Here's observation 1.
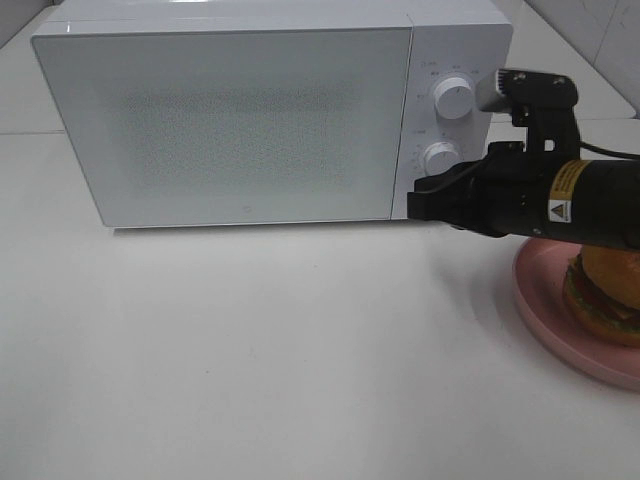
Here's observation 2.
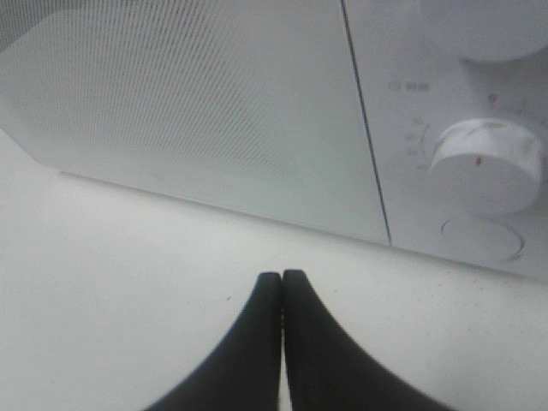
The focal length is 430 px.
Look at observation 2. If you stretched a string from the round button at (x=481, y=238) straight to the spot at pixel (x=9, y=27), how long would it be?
Approx. 270 millimeters
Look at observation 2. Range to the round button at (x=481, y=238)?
Approx. 197 millimeters
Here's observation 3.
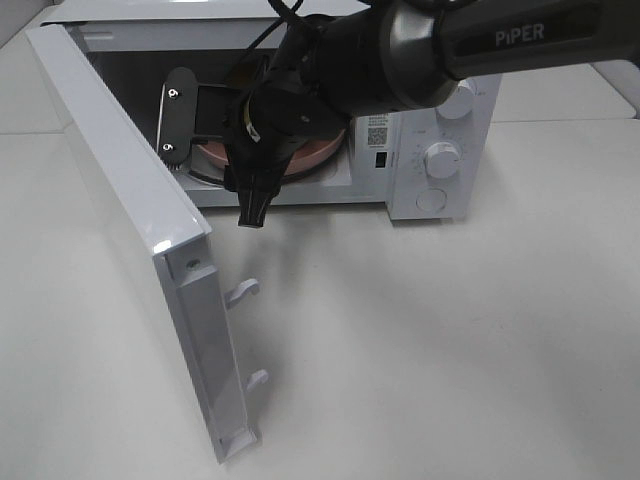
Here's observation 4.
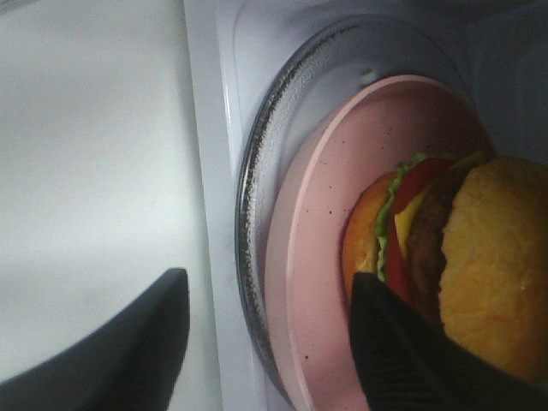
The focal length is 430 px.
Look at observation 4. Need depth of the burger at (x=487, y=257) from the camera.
Approx. 156 millimeters
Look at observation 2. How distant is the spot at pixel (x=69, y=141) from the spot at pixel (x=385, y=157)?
Approx. 255 millimeters
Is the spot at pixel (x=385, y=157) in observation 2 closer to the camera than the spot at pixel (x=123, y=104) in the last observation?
Yes
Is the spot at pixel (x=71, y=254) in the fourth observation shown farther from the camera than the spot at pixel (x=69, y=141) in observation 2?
No
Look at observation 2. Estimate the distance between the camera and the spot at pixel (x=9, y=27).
Approx. 240 millimeters
